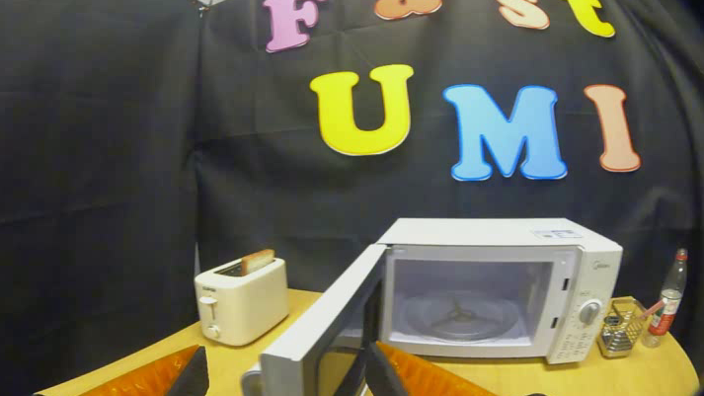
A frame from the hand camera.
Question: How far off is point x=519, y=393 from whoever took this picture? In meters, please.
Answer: 0.354

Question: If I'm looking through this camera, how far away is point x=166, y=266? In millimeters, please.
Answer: 860

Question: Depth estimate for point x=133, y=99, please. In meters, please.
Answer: 0.767

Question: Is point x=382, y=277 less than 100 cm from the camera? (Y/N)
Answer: Y

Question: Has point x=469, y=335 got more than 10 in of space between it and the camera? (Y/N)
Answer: Y

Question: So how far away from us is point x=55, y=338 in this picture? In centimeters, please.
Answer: 48.7

